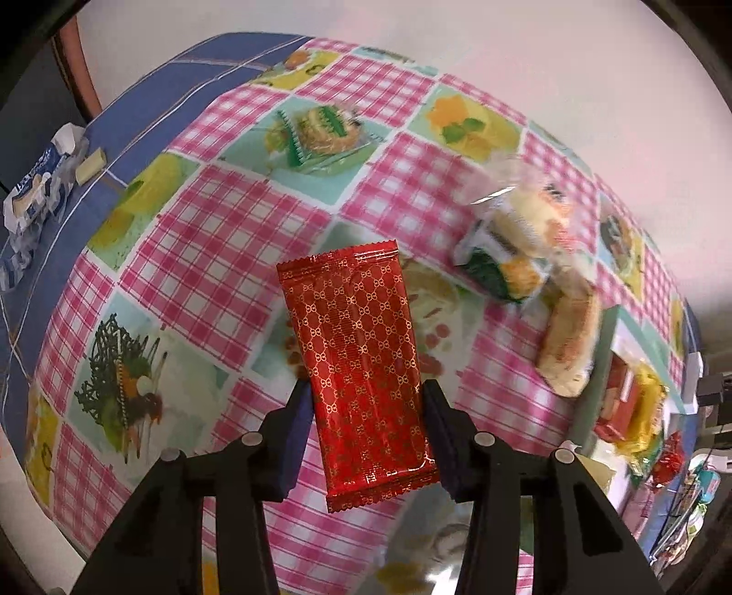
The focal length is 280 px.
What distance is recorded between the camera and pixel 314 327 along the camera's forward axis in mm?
122

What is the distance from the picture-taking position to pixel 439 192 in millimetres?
209

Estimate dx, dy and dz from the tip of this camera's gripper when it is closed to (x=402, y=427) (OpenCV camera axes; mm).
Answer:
(16, 13, -19)

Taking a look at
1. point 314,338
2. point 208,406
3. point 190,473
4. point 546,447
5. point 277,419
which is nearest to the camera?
point 190,473

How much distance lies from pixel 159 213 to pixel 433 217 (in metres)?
0.216

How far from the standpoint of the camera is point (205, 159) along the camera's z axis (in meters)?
0.185

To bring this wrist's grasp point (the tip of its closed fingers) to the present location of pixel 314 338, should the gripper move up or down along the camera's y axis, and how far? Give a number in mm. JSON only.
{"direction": "up", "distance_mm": 25}

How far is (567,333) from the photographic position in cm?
16.0

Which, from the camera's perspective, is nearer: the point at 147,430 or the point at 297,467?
the point at 297,467

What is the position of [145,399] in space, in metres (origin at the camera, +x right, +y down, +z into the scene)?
(-0.141, 0.055, 0.134)

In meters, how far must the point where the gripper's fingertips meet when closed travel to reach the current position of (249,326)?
0.080

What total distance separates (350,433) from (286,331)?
7.7cm

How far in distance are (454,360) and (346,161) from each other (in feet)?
0.568

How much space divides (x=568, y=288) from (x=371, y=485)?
19.9 cm

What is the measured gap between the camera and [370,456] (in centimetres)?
10.8

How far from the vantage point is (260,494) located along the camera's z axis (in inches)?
2.41

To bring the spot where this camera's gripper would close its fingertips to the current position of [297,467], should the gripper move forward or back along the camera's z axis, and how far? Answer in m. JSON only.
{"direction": "back", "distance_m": 0.051}

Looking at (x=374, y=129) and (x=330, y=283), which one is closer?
(x=330, y=283)

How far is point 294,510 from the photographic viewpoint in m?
0.134

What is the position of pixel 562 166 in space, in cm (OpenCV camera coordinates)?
(24.2, -18.2, 24.6)

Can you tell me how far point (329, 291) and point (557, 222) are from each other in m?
0.137

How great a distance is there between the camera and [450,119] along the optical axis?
0.236 metres

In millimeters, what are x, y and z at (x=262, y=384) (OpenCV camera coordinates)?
(-60, 41, 152)

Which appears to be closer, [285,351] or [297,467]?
[297,467]

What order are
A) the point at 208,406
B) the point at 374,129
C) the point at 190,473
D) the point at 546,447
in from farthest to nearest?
the point at 374,129 → the point at 546,447 → the point at 208,406 → the point at 190,473

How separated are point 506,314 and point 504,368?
0.132 feet

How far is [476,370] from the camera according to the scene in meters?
0.175
